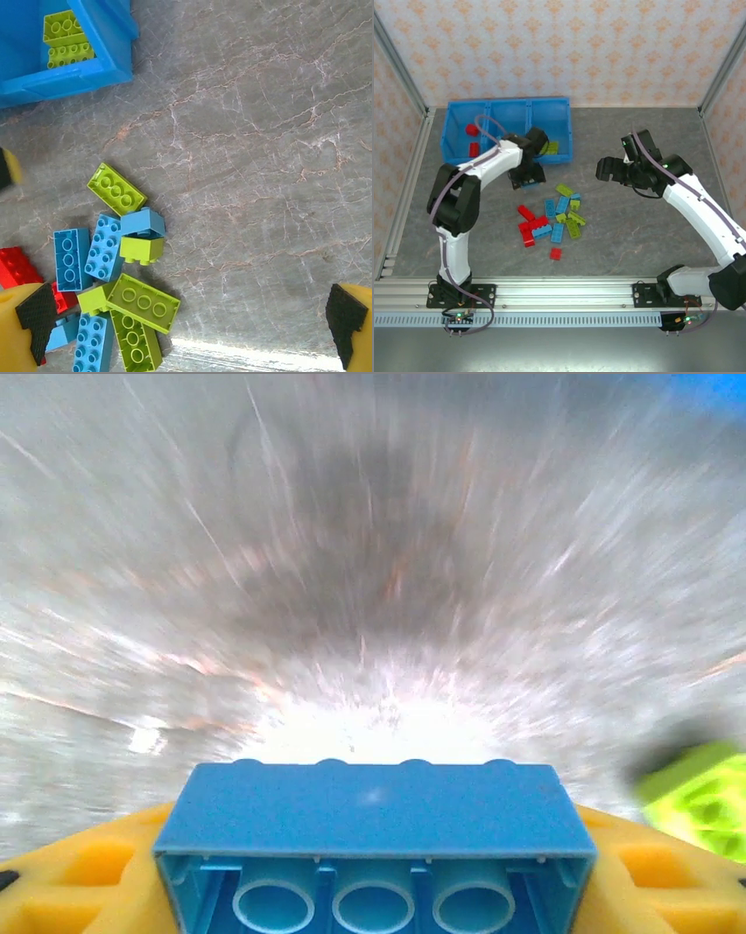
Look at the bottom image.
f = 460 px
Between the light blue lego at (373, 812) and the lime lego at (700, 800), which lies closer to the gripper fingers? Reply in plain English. That would be the light blue lego.
